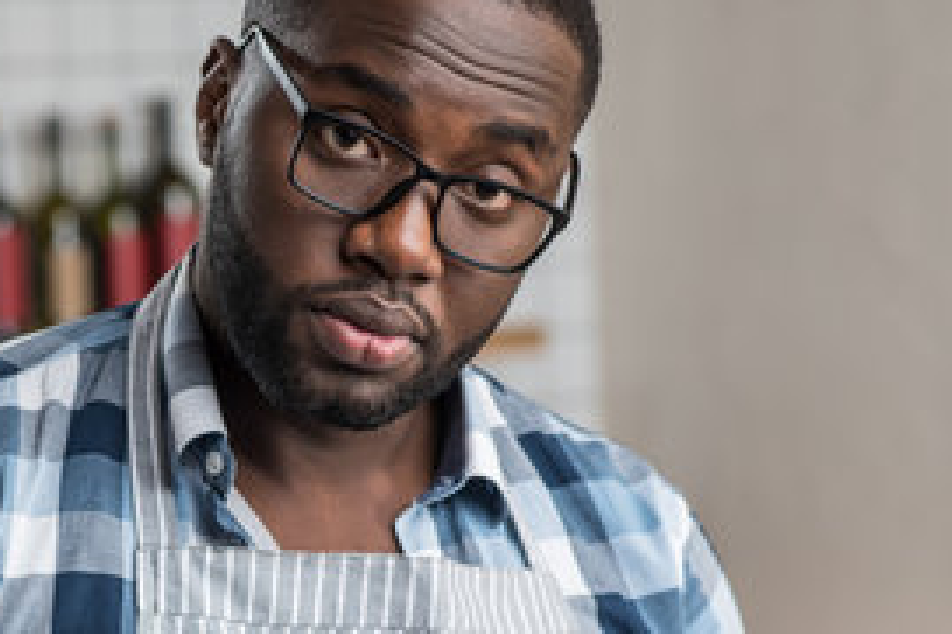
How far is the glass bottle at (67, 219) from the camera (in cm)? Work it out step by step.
Edges: (52, 115), (67, 322)
Physical span ≈ 29.5 cm
Span in the image = √((67 − 52)² + (322 − 115)²) = 208 px
Focal length ≈ 2710 px
Depth = focal length × physical span ÷ span in the image = 2710 × 29.5 ÷ 208 = 384.4 cm
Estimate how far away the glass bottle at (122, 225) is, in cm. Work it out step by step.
Edges: (114, 119), (122, 306)
Physical span ≈ 26.8 cm
Span in the image = √((122 − 114)² + (306 − 119)²) = 187 px
Depth = focal length × physical span ÷ span in the image = 2710 × 26.8 ÷ 187 = 388.4 cm
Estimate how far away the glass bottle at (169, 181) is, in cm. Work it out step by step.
Edges: (152, 101), (179, 261)
Physical span ≈ 23.4 cm
Span in the image = √((179 − 152)² + (261 − 101)²) = 162 px
Depth = focal length × physical span ÷ span in the image = 2710 × 23.4 ÷ 162 = 391.4 cm
